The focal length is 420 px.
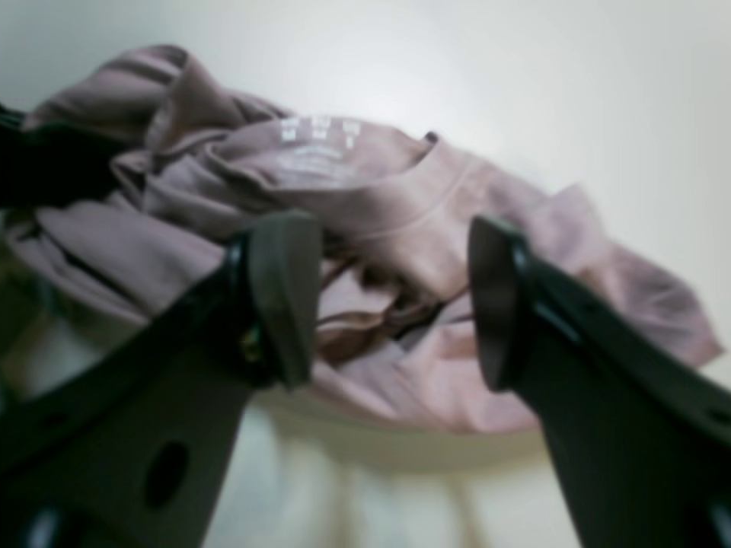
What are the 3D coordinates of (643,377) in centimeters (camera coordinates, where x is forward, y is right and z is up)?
(5.7, 4.0, -1.5)

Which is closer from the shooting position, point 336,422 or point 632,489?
point 632,489

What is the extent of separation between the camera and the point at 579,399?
6.9cm

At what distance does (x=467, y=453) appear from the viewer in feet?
0.682

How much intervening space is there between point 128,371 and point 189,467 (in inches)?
0.84

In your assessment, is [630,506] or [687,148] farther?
[687,148]

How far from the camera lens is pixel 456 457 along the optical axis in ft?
0.681

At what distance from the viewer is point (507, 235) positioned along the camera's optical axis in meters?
0.087

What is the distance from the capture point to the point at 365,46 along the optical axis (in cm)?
26.3

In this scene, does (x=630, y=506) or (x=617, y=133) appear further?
(x=617, y=133)

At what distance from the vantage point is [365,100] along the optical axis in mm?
254

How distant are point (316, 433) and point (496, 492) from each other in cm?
9.5

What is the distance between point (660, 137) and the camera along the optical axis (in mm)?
242

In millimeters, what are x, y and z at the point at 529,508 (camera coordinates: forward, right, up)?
(201, 81, -116)

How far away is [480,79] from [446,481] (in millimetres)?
232

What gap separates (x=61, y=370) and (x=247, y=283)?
19.3cm

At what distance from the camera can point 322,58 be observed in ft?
0.859

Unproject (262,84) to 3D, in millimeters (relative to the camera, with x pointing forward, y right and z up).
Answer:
(259, -62, 116)

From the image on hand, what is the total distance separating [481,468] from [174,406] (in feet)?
0.590

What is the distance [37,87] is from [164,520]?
0.976 ft

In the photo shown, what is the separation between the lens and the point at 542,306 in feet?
0.257
